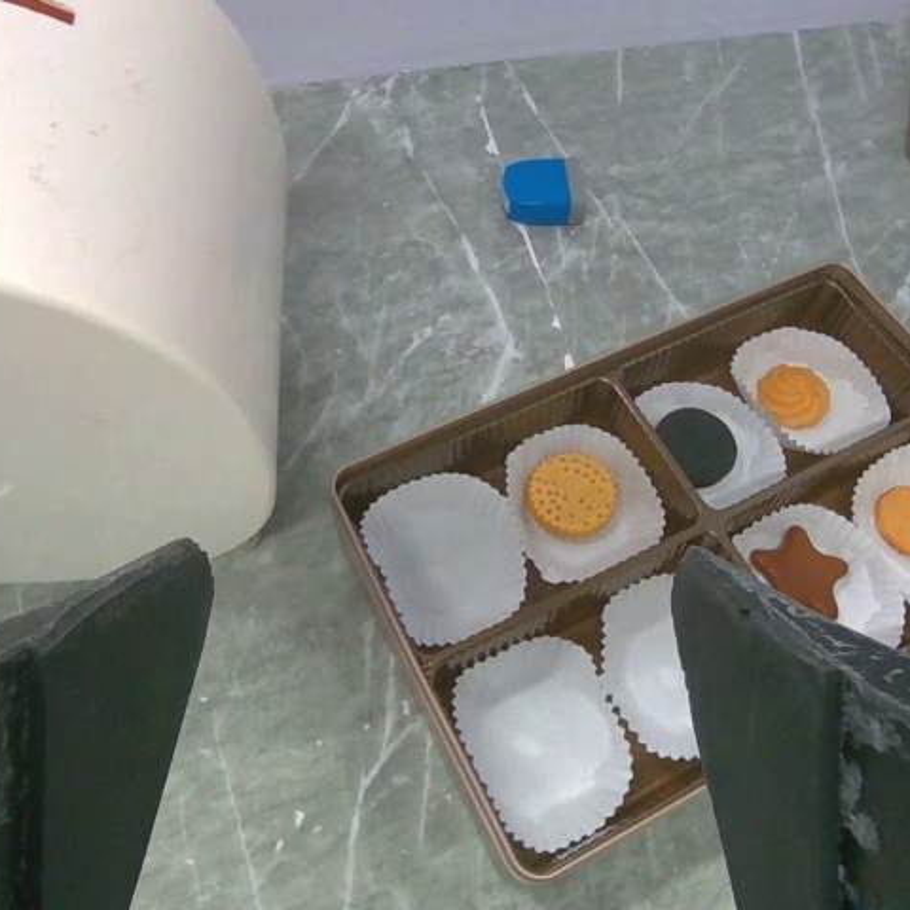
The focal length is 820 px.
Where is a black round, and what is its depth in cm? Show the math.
Location: (694, 435)
Edge pixels: (678, 409), (724, 475)
Size in the image = sqrt((724 - 678)^2 + (475 - 409)^2) = 80 px
Physical size ≈ 4.4 cm
Depth = focal length * physical size / size in the image = 820 * 4.4 / 80 = 45.1 cm
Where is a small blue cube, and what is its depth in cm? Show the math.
Location: (543, 198)
Edge pixels: (505, 191), (577, 191)
Size in the image = 577 - 505 = 72 px
Physical size ≈ 4.6 cm
Depth = focal length * physical size / size in the image = 820 * 4.6 / 72 = 52.4 cm
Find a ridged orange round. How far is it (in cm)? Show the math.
Location: (795, 393)
Edge pixels: (759, 397), (829, 397)
Size in the image = 829 - 759 = 70 px
Physical size ≈ 4.0 cm
Depth = focal length * physical size / size in the image = 820 * 4.0 / 70 = 46.9 cm
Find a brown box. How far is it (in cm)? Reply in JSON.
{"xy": [823, 302], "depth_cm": 47.3}
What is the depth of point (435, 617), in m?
0.401
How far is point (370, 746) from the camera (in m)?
0.382
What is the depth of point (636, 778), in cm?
36.2
